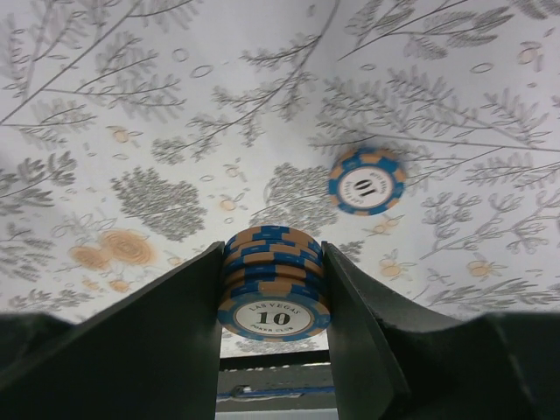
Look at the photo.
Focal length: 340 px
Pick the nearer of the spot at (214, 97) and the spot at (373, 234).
the spot at (214, 97)
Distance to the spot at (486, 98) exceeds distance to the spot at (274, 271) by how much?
~4.2 centimetres
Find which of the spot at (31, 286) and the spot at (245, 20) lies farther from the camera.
the spot at (31, 286)
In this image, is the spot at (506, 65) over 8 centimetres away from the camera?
yep
